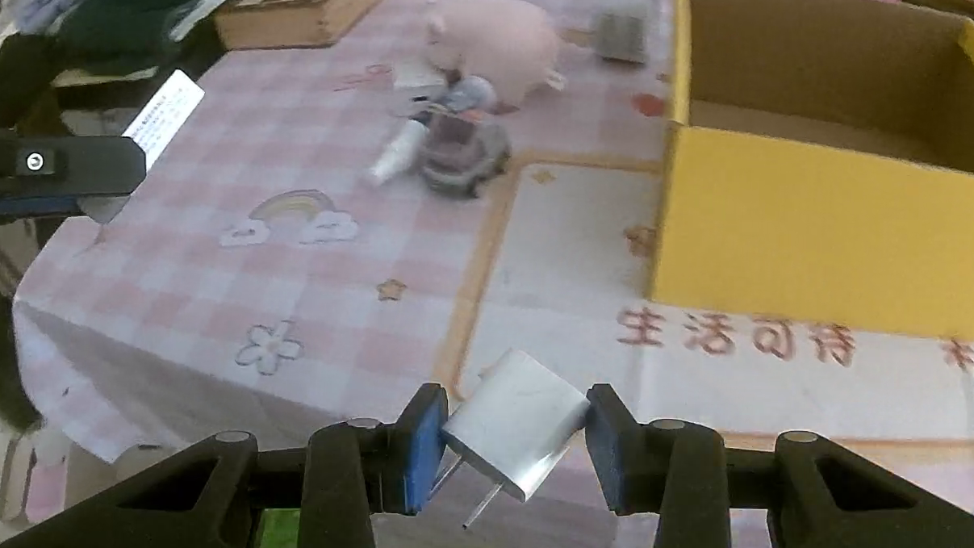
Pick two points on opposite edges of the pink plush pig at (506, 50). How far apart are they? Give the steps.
Actual span ≈ 9.9 cm
Opposite edges: (428, 50), (558, 50)
Apparent span = 558 - 428 = 130 px
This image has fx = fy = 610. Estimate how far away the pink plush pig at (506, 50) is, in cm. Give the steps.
Depth = focal length * actual span / apparent span = 610 * 9.9 / 130 = 46.5 cm
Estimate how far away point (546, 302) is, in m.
0.332
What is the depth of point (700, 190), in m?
0.261
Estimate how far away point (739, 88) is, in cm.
43.7
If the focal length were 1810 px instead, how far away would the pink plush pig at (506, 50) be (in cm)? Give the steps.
Depth = focal length * actual span / apparent span = 1810 * 9.9 / 130 = 137.8 cm
